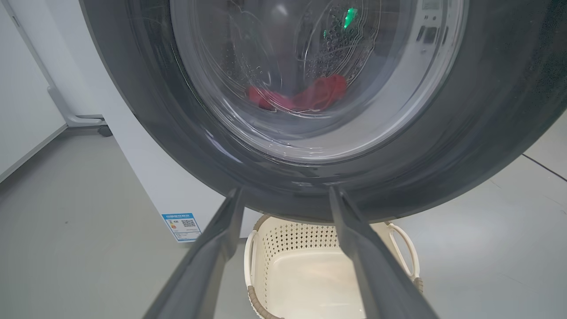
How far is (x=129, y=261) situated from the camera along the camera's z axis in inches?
16.97

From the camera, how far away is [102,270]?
409mm

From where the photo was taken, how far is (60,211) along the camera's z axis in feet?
1.555

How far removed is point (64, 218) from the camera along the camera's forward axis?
0.465 metres

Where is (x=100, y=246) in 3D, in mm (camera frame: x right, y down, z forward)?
(-388, 161, 439)

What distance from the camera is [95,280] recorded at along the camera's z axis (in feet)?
1.292

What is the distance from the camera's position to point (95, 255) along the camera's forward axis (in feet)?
1.392

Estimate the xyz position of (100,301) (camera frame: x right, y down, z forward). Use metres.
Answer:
(-0.334, 0.240, 0.372)

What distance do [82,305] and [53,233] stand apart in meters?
0.186

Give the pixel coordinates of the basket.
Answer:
(310, 266)

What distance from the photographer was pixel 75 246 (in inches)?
16.88

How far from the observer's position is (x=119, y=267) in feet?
1.377
